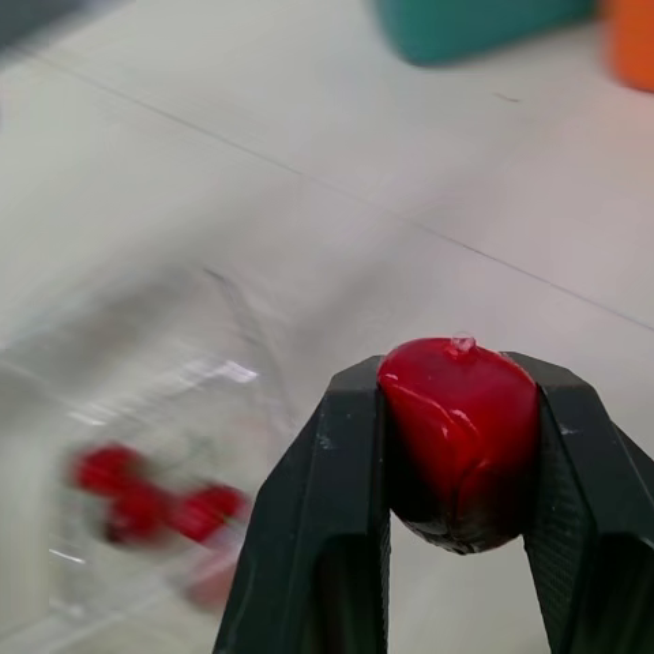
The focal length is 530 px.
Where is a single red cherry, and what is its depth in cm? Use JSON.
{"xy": [459, 442], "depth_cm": 6.7}
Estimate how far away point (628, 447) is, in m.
0.066
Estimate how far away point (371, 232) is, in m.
0.358
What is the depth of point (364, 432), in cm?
6.5
